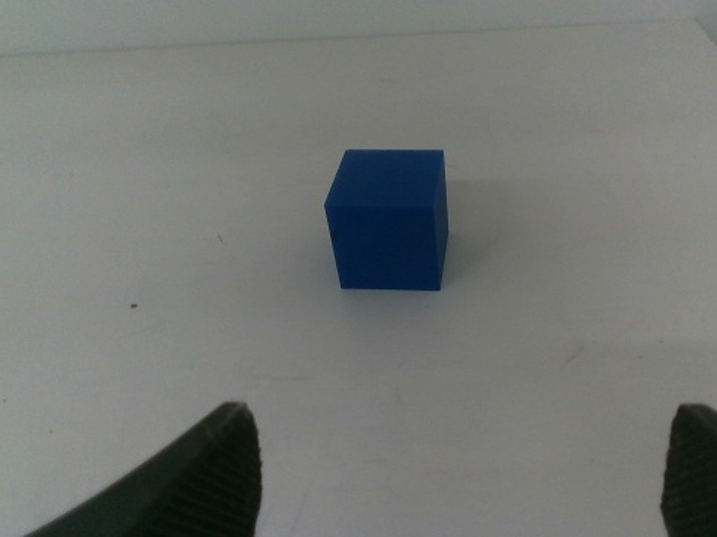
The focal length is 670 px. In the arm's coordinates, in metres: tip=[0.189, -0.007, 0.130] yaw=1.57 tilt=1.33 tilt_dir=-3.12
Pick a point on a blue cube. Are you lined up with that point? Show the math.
Blue cube: pixel (386, 220)
Where the gripper would land if it went straight down: below the image
Offset right in the image ≈ -0.030 m
Offset up in the image ≈ 0.189 m
Image right, in the arm's axes = (cos(yaw), sin(yaw)) = (cos(1.57), sin(1.57)) = (0.001, 1.000)
Image up, in the arm's axes = (-sin(yaw), cos(yaw)) = (-1.000, 0.001)
Move = offset right × image right + offset up × image up = -0.030 × (0.001, 1.000) + 0.189 × (-1.000, 0.001) = (-0.189, -0.030) m
Goal = tip + move = (0.189, -0.007) + (-0.189, -0.030) = (0.000, -0.037) m
Length of the move = √((-0.189)² + (-0.030)²) = 0.191 m
Lined up (within 0.02 m)? 0.191 ≥ 0.02, so no
